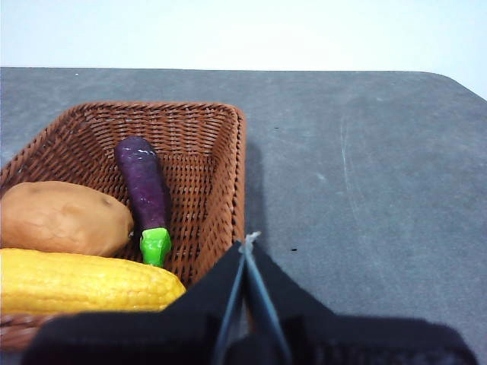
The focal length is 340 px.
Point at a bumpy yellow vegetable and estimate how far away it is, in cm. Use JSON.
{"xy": [84, 284], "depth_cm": 19.8}
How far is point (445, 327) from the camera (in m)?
0.06
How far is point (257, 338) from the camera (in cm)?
8.0
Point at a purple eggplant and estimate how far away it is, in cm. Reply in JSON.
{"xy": [144, 186], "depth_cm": 28.6}
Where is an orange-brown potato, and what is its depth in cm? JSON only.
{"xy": [61, 218], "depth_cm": 22.4}
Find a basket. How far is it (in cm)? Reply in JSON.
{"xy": [206, 137], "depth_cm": 39.8}
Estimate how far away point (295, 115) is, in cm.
52.9
